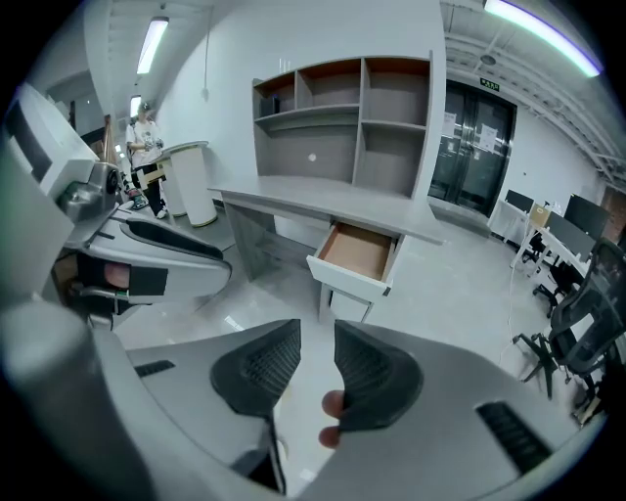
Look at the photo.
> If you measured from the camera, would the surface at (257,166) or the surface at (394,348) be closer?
The surface at (394,348).
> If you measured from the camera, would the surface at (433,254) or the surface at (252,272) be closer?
The surface at (252,272).
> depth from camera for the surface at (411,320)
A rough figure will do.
32 in.
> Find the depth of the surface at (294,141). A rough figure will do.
29 in.
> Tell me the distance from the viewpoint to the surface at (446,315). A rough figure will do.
32 in.
